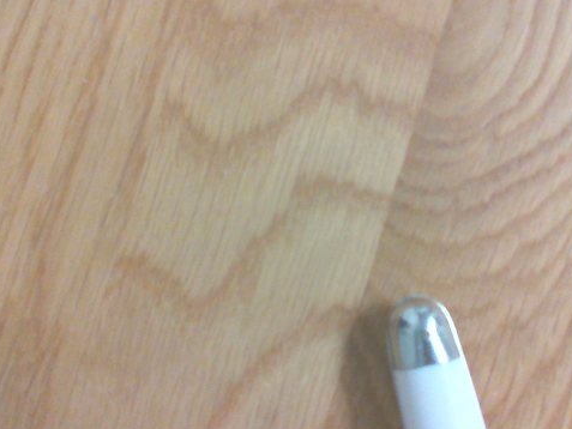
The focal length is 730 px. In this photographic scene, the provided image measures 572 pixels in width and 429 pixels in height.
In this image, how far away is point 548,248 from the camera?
142 mm

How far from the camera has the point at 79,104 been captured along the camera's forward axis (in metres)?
0.144

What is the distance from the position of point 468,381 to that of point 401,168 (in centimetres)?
4.2

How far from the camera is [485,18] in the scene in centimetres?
14.5

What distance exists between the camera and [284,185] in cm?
14.3

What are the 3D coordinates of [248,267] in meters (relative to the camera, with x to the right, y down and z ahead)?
(-0.007, 0.010, 0.142)

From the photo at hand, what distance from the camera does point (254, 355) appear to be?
5.53 inches

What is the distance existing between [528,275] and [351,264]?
0.034 metres

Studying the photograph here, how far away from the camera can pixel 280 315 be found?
0.463ft

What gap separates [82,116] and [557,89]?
0.305 ft

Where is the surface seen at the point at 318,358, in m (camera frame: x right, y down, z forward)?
(0.006, 0.028, 0.141)

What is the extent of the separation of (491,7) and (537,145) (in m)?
0.029

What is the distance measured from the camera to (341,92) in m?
0.144

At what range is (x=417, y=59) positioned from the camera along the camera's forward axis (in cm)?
14.4

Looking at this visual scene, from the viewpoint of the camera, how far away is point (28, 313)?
14.1cm

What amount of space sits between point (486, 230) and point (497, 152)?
0.051ft

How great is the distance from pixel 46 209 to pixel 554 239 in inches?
3.90

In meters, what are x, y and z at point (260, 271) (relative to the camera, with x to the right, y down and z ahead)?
(-0.005, 0.011, 0.142)
